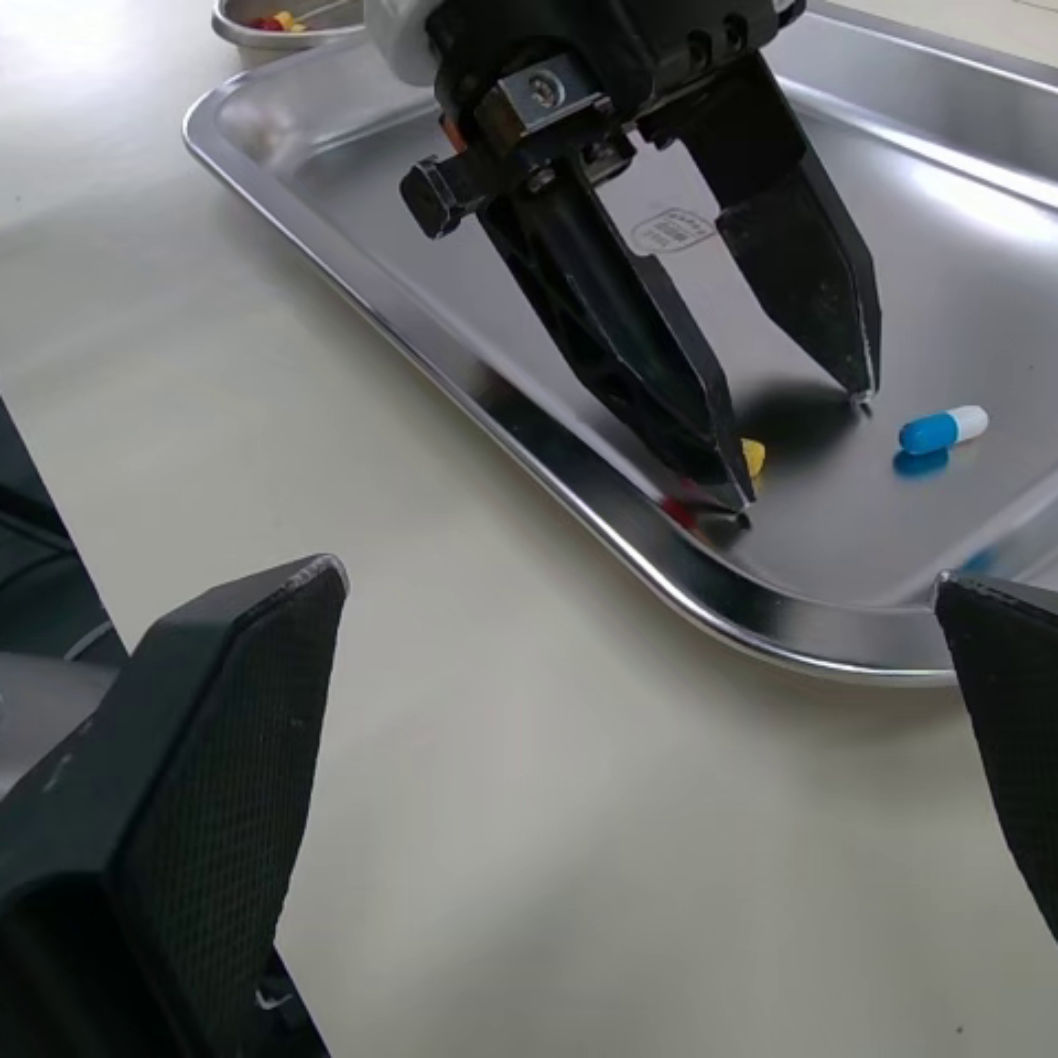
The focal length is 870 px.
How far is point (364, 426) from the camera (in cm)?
21.2
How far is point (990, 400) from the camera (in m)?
0.20
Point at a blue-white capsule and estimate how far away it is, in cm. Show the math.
Location: (935, 430)
Edges: (900, 444), (986, 415)
Apparent size = √((986 - 900)² + (444 - 415)²) = 91 px
True size ≈ 2.0 cm
Distance = focal length · true size / apparent size = 870 · 2.0 / 91 = 19.1 cm
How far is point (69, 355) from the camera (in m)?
0.24
